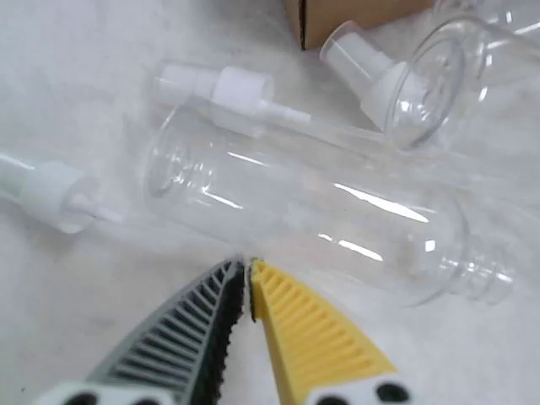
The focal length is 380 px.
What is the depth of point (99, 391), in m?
0.073
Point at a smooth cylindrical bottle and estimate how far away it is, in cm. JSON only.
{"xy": [398, 235], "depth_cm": 15.1}
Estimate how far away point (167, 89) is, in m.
0.166
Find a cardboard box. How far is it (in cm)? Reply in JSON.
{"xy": [314, 18], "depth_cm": 15.0}
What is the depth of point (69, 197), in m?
0.151
